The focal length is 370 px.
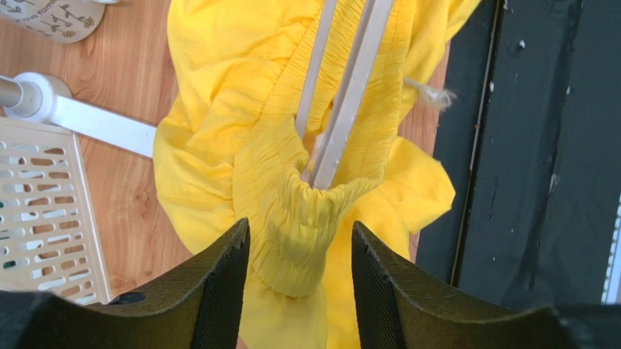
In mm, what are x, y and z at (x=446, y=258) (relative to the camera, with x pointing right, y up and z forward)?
(124, -77, 341)

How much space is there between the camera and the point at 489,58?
340 millimetres

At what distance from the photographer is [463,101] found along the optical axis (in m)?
0.343

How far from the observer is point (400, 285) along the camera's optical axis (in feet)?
0.280

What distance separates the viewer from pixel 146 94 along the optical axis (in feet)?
1.232

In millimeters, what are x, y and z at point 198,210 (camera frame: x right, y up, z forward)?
(-75, -24, 247)

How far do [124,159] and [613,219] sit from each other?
0.454 m

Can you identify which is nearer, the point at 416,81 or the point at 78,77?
the point at 416,81

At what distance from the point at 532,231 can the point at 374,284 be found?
28.5cm

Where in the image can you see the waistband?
[297, 223]

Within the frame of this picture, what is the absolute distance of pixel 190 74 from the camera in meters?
0.294

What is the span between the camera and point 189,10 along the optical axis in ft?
1.000

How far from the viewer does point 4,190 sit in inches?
11.36

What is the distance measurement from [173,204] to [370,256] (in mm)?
180

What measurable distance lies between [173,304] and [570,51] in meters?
0.379

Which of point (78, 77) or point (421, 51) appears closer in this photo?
point (421, 51)

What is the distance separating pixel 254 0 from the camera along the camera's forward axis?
307 mm

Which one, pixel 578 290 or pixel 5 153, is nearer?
pixel 5 153
